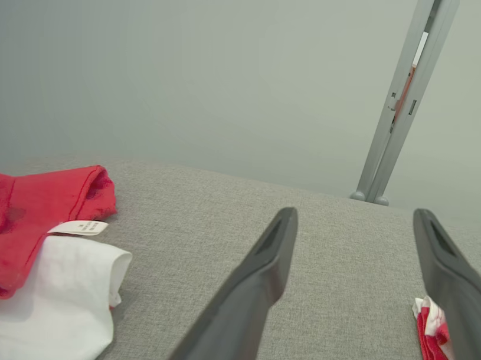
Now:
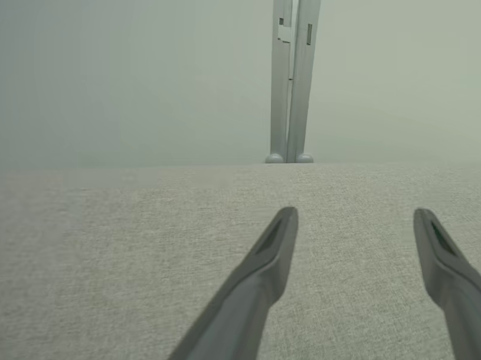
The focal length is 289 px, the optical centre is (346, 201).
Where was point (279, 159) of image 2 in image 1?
[361, 197]
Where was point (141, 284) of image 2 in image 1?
[303, 264]
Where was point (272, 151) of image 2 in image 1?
[357, 189]
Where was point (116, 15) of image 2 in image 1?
[279, 72]
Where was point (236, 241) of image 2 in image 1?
[355, 253]
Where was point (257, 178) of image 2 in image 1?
[363, 213]
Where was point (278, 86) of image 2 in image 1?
[377, 141]
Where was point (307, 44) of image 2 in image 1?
[409, 114]
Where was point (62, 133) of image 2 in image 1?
[214, 144]
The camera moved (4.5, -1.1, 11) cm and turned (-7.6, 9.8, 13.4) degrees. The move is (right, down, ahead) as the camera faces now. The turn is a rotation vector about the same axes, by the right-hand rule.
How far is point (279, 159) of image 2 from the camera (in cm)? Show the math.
Same point in image 1: (361, 197)
Lens distortion: small
Without the rotation = (361, 197) rotated by (7.6, -9.8, -13.4) degrees = (306, 161)
Parallax in x = 306 - 279 = 27 px
Pixels from centre = 306 - 346 = -40 px
Depth = (focal length * move right - pixels from centre * move ahead) / parallax = (289 * 4.5 - (-40) * 11) / 27 = (1300.5 - (-440)) / 27 = 1740.5 / 27 = 64.5 cm
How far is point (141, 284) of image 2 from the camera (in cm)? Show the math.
Same point in image 1: (303, 264)
Lens distortion: small
Without the rotation = (303, 264) rotated by (7.6, -9.8, -13.4) degrees = (264, 241)
Parallax in x = 264 - 141 = 123 px
Pixels from centre = 264 - 346 = -82 px
Depth = (focal length * move right - pixels from centre * move ahead) / parallax = (289 * 4.5 - (-82) * 11) / 123 = (1300.5 - (-902)) / 123 = 2202.5 / 123 = 17.9 cm
